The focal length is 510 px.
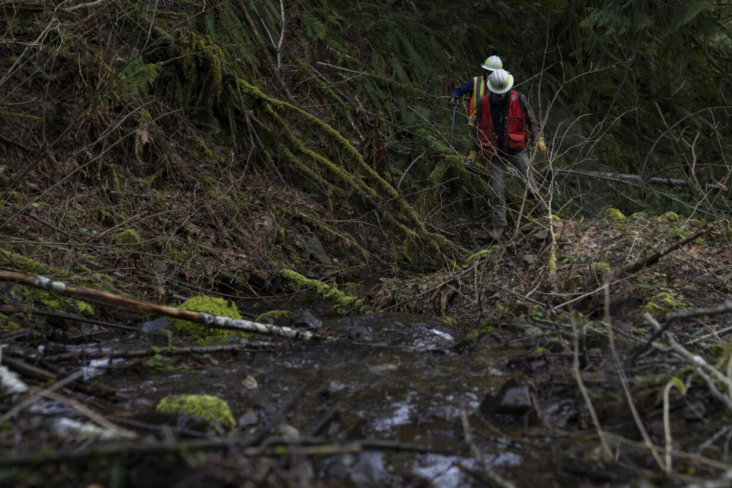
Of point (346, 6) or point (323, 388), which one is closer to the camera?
point (323, 388)

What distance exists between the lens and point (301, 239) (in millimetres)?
6453

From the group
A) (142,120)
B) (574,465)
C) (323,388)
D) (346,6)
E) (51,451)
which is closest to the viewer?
(51,451)

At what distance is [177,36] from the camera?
21.9ft

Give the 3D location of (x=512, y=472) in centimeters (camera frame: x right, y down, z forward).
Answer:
(60, 94, 210)

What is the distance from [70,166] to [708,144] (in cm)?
1029

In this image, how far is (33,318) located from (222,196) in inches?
111

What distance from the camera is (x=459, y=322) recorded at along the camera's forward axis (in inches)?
185

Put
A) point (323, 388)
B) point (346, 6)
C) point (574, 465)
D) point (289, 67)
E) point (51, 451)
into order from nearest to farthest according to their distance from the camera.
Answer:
point (51, 451), point (574, 465), point (323, 388), point (289, 67), point (346, 6)

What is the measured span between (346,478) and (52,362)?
6.40ft

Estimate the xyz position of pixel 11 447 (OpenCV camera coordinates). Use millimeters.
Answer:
(-1125, 645, 1624)

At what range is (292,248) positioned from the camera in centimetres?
631

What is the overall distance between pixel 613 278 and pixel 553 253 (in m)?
0.62

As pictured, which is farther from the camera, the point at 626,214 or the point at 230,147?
the point at 626,214

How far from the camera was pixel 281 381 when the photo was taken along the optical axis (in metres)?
3.15

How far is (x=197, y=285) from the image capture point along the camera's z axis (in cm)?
516

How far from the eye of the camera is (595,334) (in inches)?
128

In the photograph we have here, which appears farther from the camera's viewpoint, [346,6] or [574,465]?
[346,6]

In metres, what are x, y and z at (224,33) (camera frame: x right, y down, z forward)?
(-2.04, -3.02, 7.36)

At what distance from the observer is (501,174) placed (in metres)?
7.27

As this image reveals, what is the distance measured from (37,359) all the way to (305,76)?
669 centimetres

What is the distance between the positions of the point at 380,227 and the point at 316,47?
4300 millimetres

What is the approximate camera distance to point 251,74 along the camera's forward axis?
754cm
